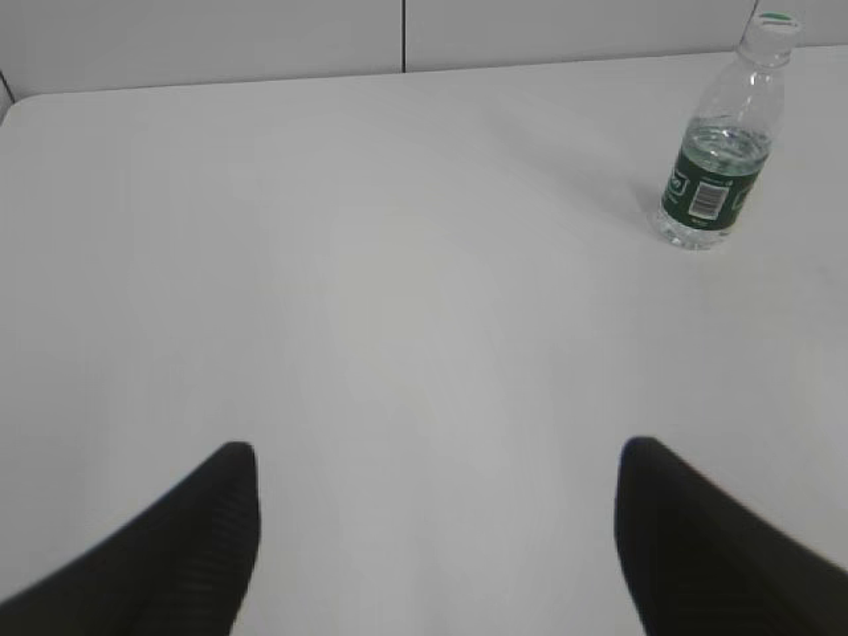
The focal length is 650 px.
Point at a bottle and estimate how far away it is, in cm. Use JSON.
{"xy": [732, 131], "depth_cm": 46.0}
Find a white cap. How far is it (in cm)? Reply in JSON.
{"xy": [773, 33], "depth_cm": 42.1}
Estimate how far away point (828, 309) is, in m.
0.476
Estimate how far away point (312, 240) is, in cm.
52.5
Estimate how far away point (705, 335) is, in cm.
45.8
